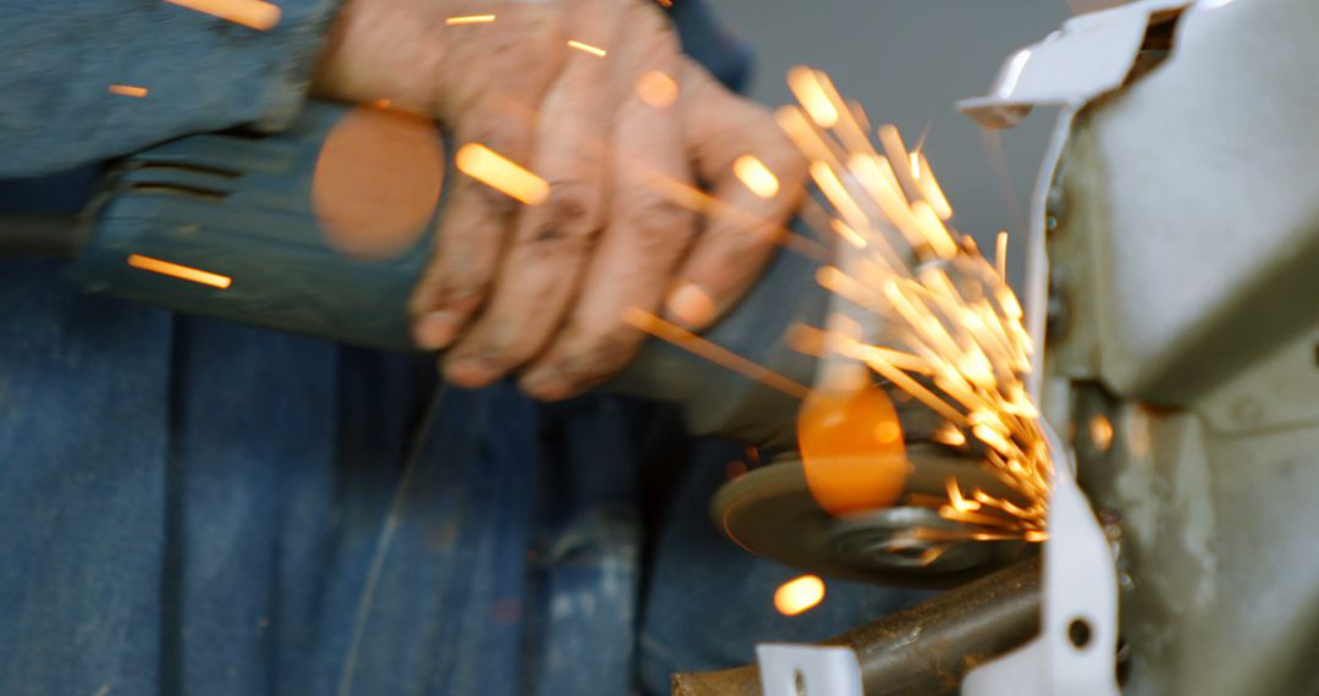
Length of the grinder body at (368, 297) (inches)?
Answer: 10.4 inches
At what distance from the camera does the grinder body at (368, 297) appear (inches)?
Answer: 31.0 inches
